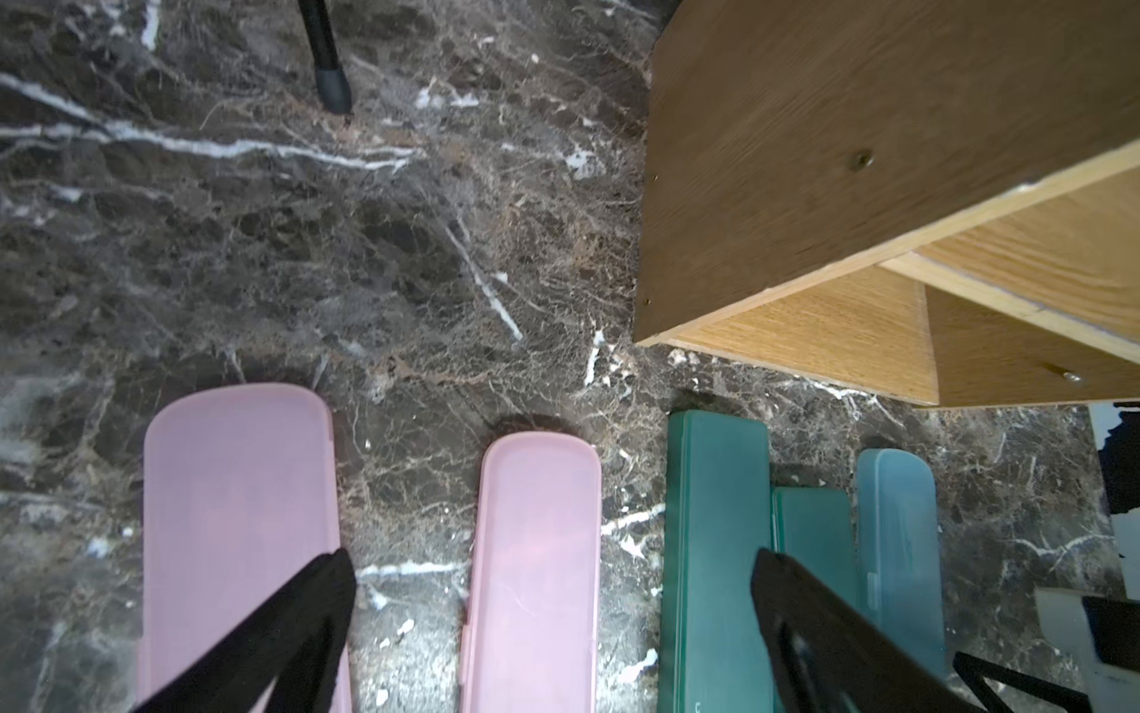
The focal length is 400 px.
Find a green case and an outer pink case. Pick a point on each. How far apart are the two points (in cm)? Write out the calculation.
Green case: pixel (718, 491), depth ≈ 26.5 cm
Outer pink case: pixel (528, 649), depth ≈ 21.6 cm
Gap in the image plane ≈ 13.8 cm
Depth gap = 26.5 - 21.6 = 4.9 cm
Total distance = √(gap in the image plane² + depth gap²) = √(13.8² + 4.9²) = 14.6 cm
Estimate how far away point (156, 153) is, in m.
0.22
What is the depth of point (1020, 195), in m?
0.11
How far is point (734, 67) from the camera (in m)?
0.24
